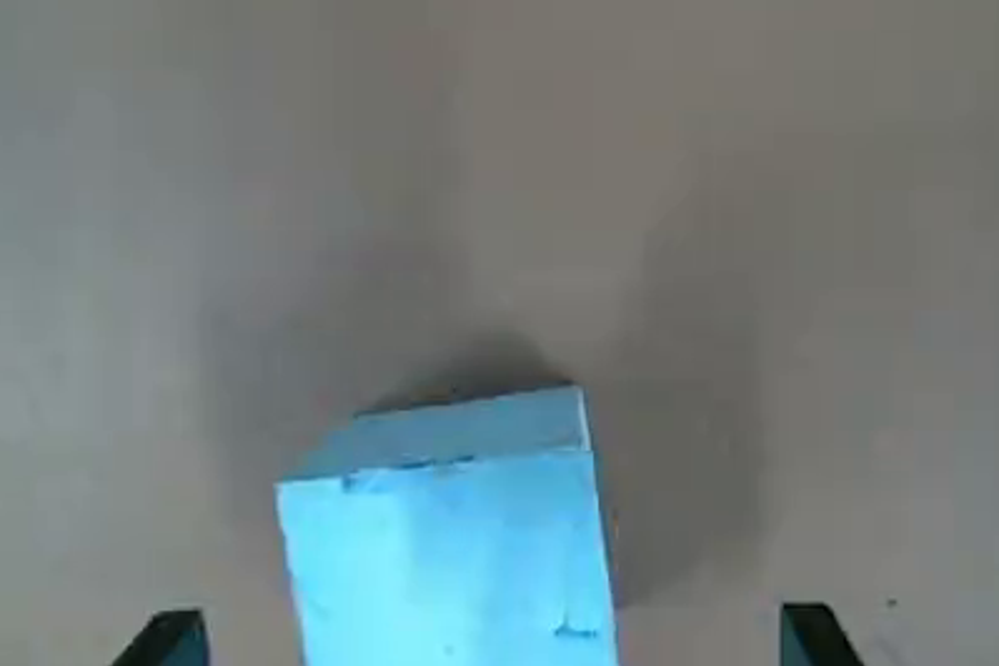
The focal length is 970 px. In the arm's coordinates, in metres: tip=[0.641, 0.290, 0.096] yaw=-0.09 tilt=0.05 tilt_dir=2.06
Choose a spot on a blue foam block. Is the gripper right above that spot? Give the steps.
Blue foam block: at (454, 577)
Spot straight below the gripper: (517, 542)
Error right in the picture ≈ -0.013 m
Error up in the picture ≈ -0.007 m
Picture right, in the arm's axes = (cos(yaw), sin(yaw)) = (cos(-0.09), sin(-0.09)) = (0.996, -0.090)
Picture up, in the arm's axes = (-sin(yaw), cos(yaw)) = (0.090, 0.996)
Move = error right * picture right + error up * picture up = -0.013 * (0.996, -0.090) + (-0.007) * (0.090, 0.996) = (-0.014, -0.006) m
New position = tip + move = (0.641, 0.290) + (-0.014, -0.006) = (0.627, 0.284) m
Distance to move = sqrt((-0.014)^2 + (-0.006)^2) = 0.015 m
Lined up (within 0.02 m)? 0.015 < 0.02, so yes
